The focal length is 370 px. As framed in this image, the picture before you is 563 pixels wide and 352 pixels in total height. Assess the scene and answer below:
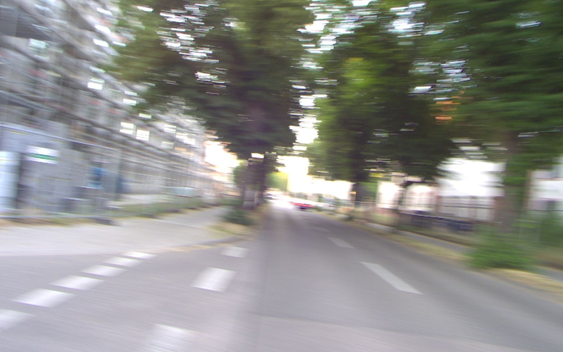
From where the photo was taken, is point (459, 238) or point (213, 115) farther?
point (459, 238)

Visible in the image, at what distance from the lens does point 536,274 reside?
417 inches

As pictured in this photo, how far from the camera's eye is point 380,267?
32.0 ft

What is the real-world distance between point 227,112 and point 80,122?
12.6 m

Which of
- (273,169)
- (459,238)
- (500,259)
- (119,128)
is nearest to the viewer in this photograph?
(500,259)

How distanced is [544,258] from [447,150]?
6.54 m

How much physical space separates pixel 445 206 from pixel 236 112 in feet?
120

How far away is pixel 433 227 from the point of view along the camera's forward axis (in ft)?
85.0

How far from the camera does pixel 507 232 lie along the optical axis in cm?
1122

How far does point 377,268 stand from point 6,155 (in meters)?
12.2

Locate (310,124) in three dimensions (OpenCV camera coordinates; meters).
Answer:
(2.82, -4.87, 37.25)

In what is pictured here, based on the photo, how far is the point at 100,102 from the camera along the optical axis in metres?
25.8

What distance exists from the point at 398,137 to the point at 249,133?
389 inches

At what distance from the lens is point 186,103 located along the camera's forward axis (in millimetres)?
15035

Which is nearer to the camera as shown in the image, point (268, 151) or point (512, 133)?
point (512, 133)

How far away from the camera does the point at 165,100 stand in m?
16.9

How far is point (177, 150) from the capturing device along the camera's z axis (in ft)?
165

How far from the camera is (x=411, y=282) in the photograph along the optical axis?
811cm

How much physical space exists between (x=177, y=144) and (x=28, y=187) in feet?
126

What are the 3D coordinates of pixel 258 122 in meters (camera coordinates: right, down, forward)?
(-1.03, -2.23, 16.00)

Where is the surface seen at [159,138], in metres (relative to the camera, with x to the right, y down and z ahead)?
(-14.23, -4.12, 42.30)

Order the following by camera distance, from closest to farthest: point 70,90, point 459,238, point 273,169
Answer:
point 459,238, point 70,90, point 273,169

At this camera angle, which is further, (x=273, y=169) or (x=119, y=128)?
(x=273, y=169)
